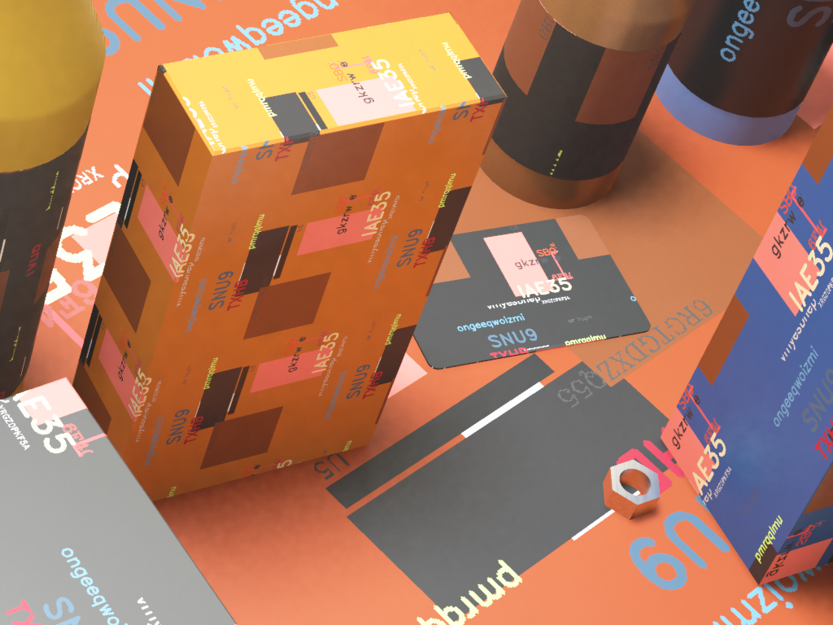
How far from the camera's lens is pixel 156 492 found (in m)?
0.875

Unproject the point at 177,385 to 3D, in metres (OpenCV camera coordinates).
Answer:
(-0.069, 0.021, 0.834)

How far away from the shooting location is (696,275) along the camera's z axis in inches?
39.57

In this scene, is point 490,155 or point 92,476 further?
point 490,155

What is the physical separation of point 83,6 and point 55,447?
0.393ft

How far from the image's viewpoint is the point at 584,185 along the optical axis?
1003 mm

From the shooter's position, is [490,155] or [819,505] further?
[490,155]

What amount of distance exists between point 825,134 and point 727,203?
0.193 meters

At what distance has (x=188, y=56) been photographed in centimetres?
101.1

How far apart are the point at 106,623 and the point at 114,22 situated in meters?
0.322

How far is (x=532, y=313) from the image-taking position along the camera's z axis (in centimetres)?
97.1

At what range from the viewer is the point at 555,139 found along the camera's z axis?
0.984m

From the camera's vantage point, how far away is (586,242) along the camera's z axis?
100.1 cm

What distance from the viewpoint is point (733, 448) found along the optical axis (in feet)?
3.001

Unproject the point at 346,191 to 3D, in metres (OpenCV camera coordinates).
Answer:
(-0.020, -0.034, 0.799)

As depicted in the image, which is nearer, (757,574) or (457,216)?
(457,216)

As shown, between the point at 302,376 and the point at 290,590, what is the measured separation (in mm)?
65
